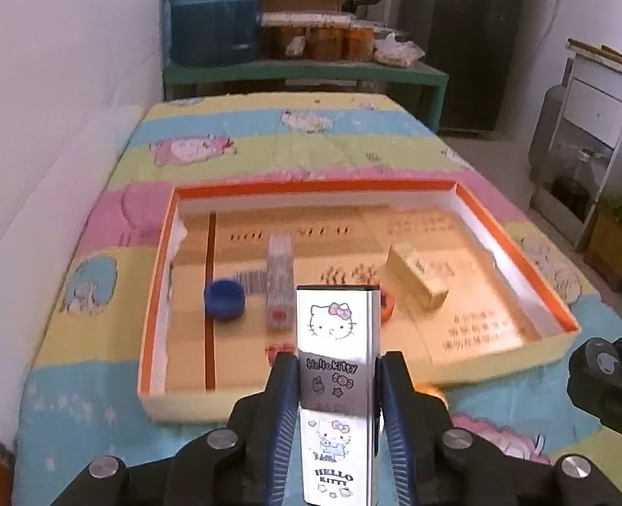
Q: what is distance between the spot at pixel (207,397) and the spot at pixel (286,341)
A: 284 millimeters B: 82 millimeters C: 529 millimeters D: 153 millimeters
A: B
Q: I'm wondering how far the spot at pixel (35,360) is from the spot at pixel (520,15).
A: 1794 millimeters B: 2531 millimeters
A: B
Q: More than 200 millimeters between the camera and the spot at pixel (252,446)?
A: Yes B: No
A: B
